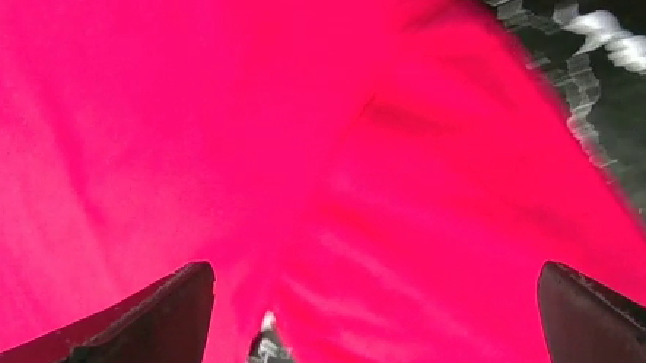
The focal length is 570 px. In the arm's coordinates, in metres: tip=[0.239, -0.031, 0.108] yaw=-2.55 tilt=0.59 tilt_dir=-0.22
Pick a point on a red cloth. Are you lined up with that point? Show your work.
Red cloth: pixel (181, 59)
Going straight down, the gripper lands at: (479, 153)
Offset right in the picture: about -0.144 m
Offset up in the picture: about 0.027 m
Picture right, in the arm's axes = (cos(yaw), sin(yaw)) = (cos(-2.55), sin(-2.55)) = (-0.830, -0.558)
Picture up, in the arm's axes = (-sin(yaw), cos(yaw)) = (0.558, -0.830)
Move = offset right * picture right + offset up * picture up = -0.144 * (-0.830, -0.558) + 0.027 * (0.558, -0.830) = (0.135, 0.058) m
Goal = tip + move = (0.239, -0.031) + (0.135, 0.058) = (0.374, 0.027) m
Length of the move = sqrt(0.135^2 + 0.058^2) = 0.147 m
Lined up (within 0.02 m)? 0.147 >= 0.02, so no
